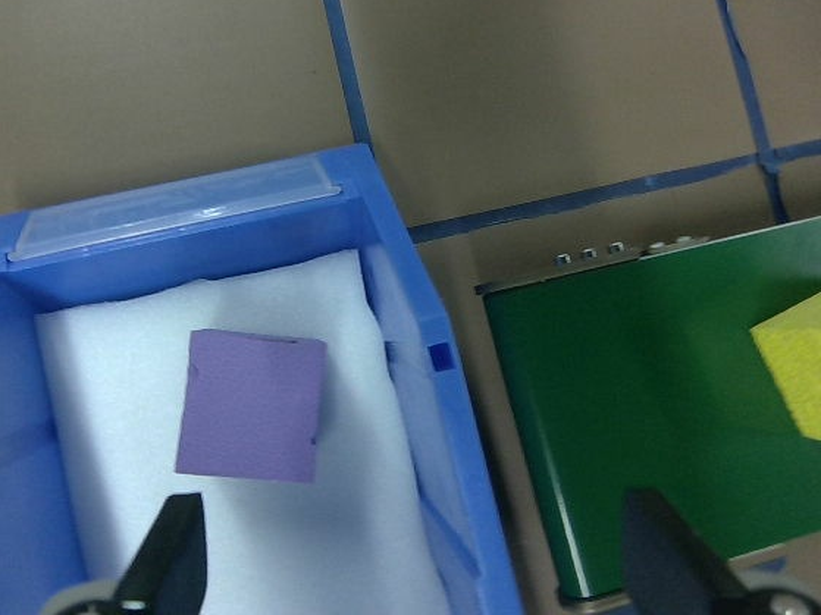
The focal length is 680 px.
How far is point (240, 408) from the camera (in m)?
0.29
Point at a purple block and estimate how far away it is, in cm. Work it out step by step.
Position in the image: (250, 405)
Edge pixels: (245, 478), (260, 335)
Size in the image = √((260 - 245)² + (478 - 335)²) = 144 px
Physical size ≈ 6.1 cm
Distance = focal length · physical size / size in the image = 680 · 6.1 / 144 = 28.8 cm
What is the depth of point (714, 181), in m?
0.41
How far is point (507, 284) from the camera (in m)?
0.33
